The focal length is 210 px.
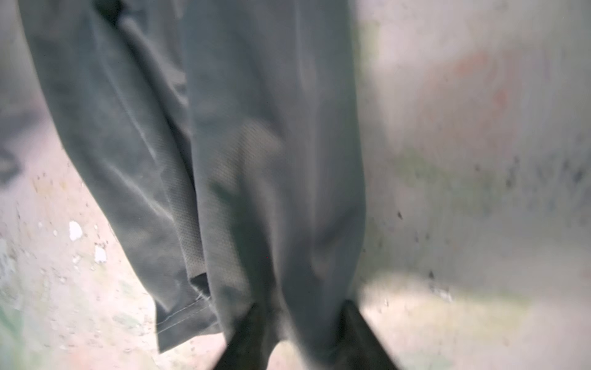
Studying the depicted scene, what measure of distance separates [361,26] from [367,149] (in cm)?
5.5

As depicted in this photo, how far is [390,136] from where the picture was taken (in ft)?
0.347

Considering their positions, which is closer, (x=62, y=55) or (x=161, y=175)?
(x=161, y=175)

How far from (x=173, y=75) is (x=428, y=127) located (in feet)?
0.465

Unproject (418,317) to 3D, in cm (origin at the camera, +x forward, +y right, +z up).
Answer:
(11.4, 6.5, -6.4)

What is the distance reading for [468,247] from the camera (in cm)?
10.3

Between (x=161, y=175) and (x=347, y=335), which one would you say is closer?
(x=347, y=335)

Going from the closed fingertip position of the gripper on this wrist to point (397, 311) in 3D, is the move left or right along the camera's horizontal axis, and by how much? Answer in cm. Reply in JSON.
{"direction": "right", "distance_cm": 5.6}

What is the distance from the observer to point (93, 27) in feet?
0.430

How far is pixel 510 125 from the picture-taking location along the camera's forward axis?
3.61 inches

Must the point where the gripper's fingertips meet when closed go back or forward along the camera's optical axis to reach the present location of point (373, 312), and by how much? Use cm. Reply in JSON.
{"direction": "forward", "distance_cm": 2.6}

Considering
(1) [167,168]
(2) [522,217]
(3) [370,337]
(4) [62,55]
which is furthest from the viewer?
(4) [62,55]

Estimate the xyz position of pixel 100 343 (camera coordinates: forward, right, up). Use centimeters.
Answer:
(20.9, -20.2, -14.1)

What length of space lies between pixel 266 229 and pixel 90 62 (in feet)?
0.535

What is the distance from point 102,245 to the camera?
0.184m

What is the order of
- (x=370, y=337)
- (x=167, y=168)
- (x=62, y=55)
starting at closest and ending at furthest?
(x=370, y=337) → (x=167, y=168) → (x=62, y=55)

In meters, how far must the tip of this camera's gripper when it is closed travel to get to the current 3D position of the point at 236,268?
0.040

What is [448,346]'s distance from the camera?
4.40 inches

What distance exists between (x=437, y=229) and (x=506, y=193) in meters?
0.032

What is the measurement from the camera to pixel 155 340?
0.181 meters

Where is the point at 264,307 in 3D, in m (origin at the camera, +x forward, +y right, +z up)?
(0.112, -0.019, -0.057)

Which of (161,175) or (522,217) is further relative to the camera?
(161,175)

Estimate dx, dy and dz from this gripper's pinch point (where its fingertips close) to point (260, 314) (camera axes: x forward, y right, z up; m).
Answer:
(-0.009, -0.015, 0.004)

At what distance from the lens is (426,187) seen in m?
0.105

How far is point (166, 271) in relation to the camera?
0.525 ft

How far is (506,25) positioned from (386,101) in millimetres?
52

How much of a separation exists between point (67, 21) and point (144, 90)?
79 millimetres
